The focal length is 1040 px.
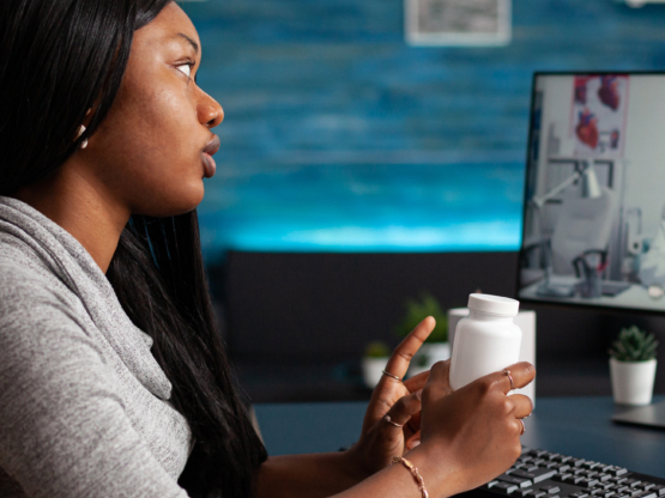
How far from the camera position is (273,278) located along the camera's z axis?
3.86 m

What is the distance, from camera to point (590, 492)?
1112mm

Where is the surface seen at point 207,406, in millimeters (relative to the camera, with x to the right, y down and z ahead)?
(-139, 177, 1188)

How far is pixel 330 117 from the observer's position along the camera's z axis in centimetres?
410

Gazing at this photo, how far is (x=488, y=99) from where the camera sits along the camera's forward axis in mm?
4110

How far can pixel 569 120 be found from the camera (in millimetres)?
1653

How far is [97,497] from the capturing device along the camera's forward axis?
2.72 feet

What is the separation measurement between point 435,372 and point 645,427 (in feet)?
1.85

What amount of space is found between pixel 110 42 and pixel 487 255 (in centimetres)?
299

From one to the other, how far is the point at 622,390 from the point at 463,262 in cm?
224

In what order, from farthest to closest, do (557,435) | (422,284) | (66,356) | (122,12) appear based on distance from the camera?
1. (422,284)
2. (557,435)
3. (122,12)
4. (66,356)

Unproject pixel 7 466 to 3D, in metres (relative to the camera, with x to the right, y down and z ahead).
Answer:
(-0.26, 0.17, 0.86)

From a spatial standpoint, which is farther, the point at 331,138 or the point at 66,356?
the point at 331,138

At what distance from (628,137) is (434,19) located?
8.49 ft

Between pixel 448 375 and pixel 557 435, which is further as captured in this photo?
pixel 557 435

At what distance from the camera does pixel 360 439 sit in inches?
49.6

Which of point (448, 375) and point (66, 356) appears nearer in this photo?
point (66, 356)

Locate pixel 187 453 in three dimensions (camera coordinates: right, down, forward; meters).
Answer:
(-0.15, 0.22, 1.13)

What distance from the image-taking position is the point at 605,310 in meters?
1.60

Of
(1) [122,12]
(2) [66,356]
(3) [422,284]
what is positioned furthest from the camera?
(3) [422,284]

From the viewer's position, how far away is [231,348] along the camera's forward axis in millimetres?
3785

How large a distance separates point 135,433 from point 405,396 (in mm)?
396

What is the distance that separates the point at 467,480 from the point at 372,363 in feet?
6.86
